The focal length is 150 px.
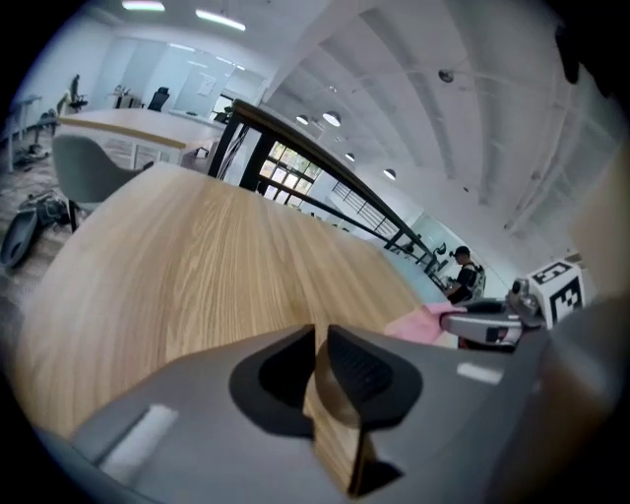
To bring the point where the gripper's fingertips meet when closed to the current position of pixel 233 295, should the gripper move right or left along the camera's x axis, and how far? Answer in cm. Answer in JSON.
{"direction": "left", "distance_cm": 13.1}

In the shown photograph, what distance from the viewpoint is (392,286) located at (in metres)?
0.594

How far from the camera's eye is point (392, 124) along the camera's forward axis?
149.26 inches

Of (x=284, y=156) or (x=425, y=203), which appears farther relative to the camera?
(x=284, y=156)

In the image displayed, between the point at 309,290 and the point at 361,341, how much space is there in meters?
0.220

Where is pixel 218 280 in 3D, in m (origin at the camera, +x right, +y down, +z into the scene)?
(-0.150, 0.042, 0.192)

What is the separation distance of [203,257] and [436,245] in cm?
680.1

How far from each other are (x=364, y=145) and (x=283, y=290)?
324.47 inches

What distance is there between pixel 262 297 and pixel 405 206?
22.772 ft

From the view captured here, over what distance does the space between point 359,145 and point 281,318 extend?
27.774ft

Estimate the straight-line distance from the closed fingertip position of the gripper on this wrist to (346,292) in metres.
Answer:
0.263

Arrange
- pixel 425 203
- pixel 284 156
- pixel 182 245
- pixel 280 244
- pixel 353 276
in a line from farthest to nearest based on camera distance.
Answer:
pixel 284 156 > pixel 425 203 > pixel 353 276 > pixel 280 244 > pixel 182 245

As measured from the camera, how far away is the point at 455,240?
451.7cm

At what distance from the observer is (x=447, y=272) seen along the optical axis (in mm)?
4507

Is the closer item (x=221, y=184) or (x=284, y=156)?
(x=221, y=184)

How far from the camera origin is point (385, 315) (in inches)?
15.18

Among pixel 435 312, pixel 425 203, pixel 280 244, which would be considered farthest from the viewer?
pixel 425 203

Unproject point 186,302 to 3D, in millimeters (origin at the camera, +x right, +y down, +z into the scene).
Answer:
(-164, 63, 141)

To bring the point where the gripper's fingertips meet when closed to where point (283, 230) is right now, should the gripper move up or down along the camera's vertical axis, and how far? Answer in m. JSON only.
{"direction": "up", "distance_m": 0.112}

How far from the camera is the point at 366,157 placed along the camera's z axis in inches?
254.04

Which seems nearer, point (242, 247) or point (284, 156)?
point (242, 247)

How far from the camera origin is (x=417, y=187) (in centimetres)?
516.9

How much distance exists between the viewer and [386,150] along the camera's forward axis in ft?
18.673

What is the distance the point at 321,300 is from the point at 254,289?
0.437 feet

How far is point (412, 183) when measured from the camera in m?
5.286

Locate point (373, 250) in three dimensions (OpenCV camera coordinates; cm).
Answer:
(32.4, -0.6, 87.0)

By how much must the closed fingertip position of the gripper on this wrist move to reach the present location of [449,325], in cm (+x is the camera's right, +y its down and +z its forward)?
(15.6, 4.1, 3.2)
